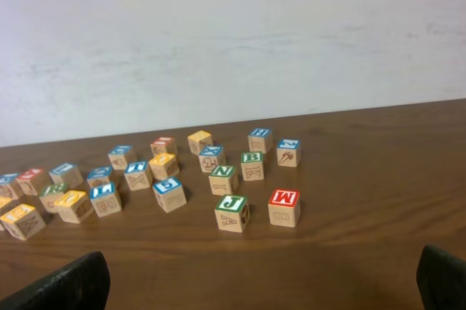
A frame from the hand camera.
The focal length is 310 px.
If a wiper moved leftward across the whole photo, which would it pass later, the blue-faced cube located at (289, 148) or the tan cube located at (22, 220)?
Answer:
the tan cube
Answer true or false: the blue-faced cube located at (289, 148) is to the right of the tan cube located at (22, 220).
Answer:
true
